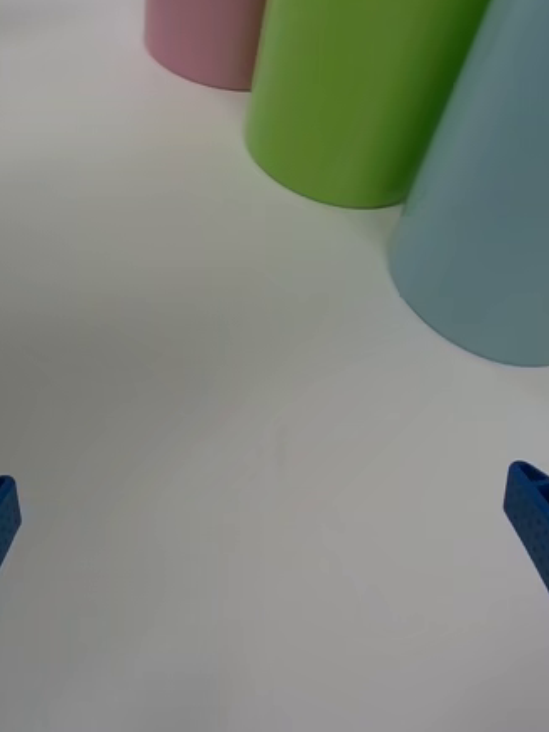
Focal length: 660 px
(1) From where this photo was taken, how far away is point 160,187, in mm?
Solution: 450 mm
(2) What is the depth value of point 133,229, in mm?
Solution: 419 mm
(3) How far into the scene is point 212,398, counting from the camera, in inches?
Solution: 14.0 in
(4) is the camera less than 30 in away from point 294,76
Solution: yes
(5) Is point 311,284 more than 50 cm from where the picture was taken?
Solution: no
